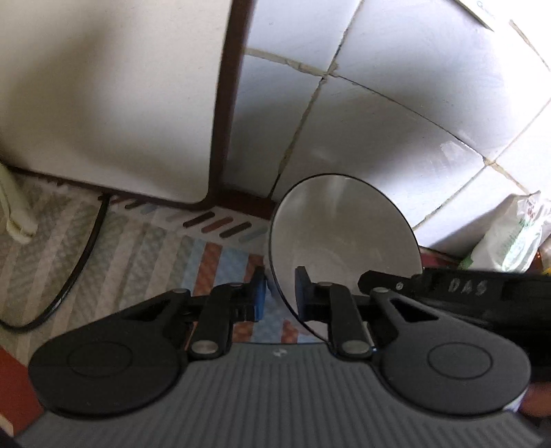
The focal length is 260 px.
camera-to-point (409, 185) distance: 7.6 in
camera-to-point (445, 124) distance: 5.5 in
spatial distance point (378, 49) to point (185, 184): 5.8 in
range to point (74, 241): 6.0 in
